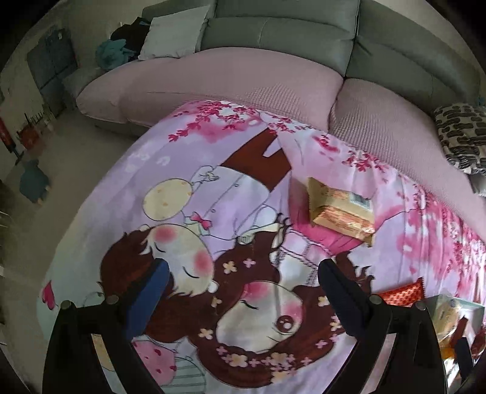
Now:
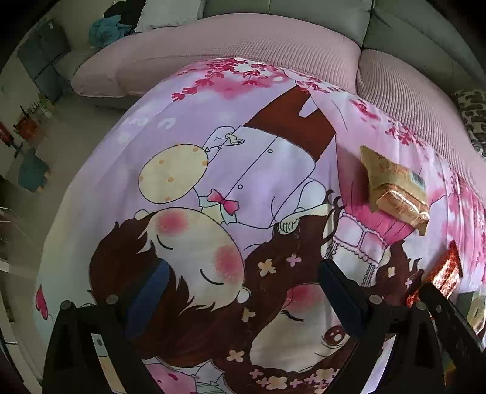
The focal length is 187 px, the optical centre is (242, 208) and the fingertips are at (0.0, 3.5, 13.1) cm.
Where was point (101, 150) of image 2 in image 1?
[111, 177]
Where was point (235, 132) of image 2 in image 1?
[213, 171]
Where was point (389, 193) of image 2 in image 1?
[326, 213]
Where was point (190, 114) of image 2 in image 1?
[181, 154]
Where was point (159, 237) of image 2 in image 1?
[156, 243]
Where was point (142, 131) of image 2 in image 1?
[144, 164]
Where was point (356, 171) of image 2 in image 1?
[303, 198]
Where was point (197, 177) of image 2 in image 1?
[184, 203]
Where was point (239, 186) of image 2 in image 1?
[212, 210]
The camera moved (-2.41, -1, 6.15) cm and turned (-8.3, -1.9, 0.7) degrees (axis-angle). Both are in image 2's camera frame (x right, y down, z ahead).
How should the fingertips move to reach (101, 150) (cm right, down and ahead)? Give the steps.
Match in image 1: (111, 177)
Lens distortion: too large to triangulate
Depth by eye ≈ 17.5 cm
Right of the camera ≈ -17.5 cm
Down from the camera ≈ -7.3 cm
From the fingertips = (right, down, depth) - fingertips = (-17.5, -7.3, 17.5) - (0.0, 3.5, 13.1) = (-17.5, -10.8, 4.4) cm
Between the fingers? no
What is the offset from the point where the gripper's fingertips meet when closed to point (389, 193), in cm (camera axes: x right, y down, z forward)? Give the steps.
Match in image 1: (326, 213)
Lens distortion: too large to triangulate
Depth by eye ≈ 11.2 cm
Right of the camera ≈ 11.5 cm
Down from the camera ≈ -1.2 cm
From the fingertips = (right, down, depth) - fingertips = (11.5, -1.2, 11.2) - (0.0, 3.5, 13.1) = (11.5, -4.7, -1.9) cm
Between the fingers? no
